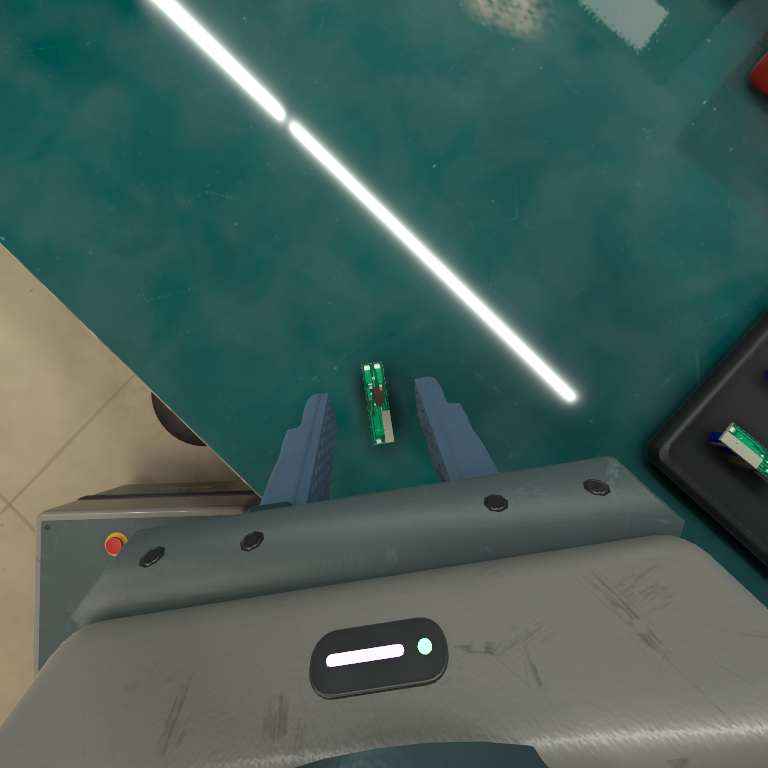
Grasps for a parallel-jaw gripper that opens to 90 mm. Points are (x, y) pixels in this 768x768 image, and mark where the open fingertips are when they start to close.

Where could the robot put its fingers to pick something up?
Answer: [[349, 407], [407, 398]]

